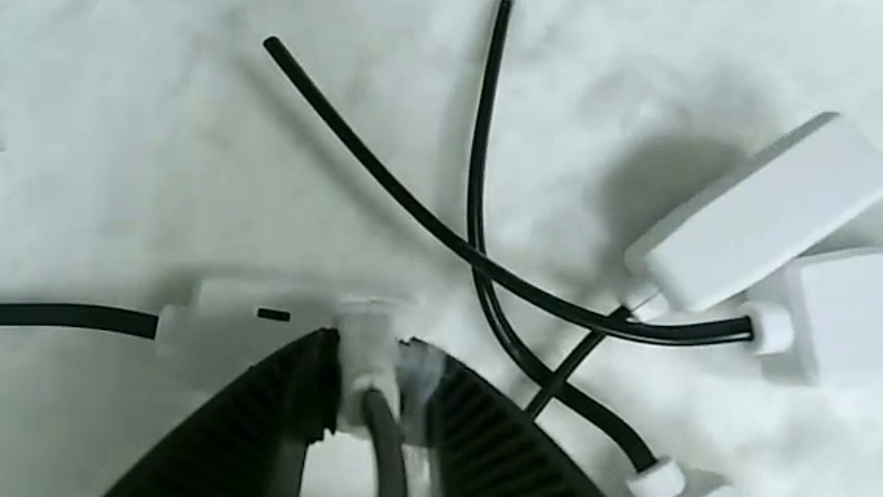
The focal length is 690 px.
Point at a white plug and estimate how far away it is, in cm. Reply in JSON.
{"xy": [761, 215], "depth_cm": 13.9}
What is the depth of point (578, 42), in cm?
17.1
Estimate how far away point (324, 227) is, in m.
0.16
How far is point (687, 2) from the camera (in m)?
0.17
